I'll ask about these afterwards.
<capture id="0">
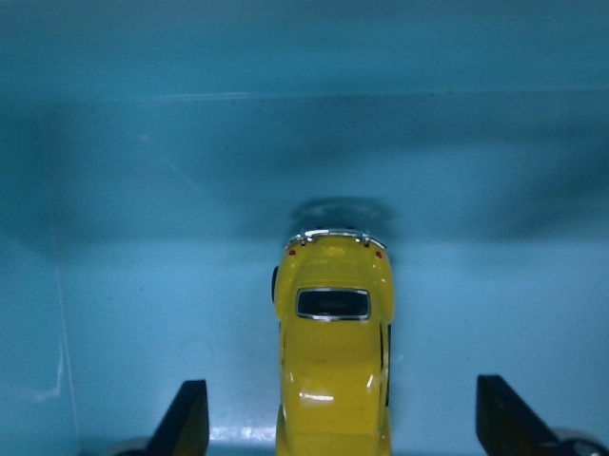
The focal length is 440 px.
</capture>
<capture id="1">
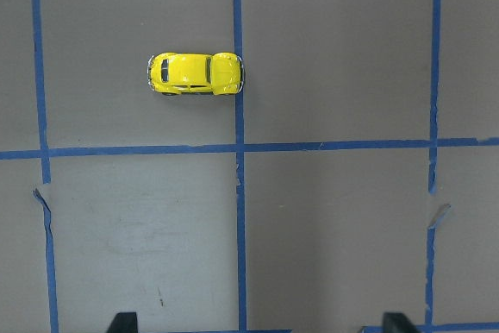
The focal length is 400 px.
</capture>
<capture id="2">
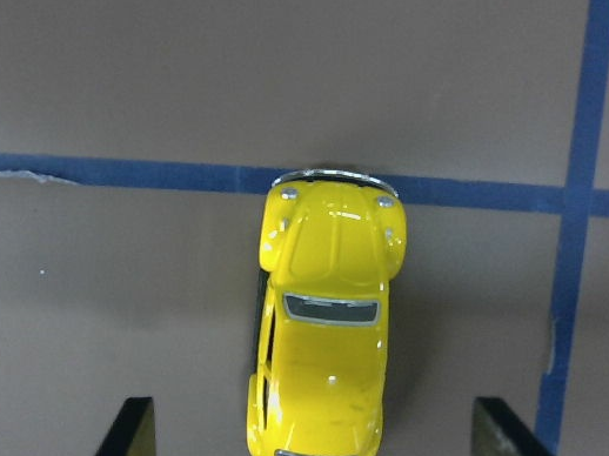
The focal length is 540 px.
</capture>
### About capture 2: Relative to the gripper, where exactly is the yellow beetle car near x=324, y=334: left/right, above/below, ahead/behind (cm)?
Right by 0.5 cm, up by 2.0 cm and forward by 1.1 cm

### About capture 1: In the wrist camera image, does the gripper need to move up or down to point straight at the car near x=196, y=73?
Up

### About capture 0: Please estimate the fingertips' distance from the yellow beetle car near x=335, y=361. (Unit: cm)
About 1.1 cm

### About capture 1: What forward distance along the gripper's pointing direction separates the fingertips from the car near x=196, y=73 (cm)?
About 30.4 cm

